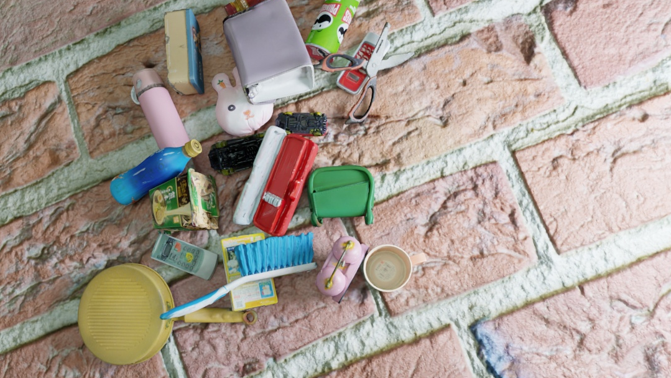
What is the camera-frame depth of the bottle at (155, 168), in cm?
113.0
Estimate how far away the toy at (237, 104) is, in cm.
118.6
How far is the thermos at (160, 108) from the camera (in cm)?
120.0
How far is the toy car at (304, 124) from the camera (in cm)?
116.3
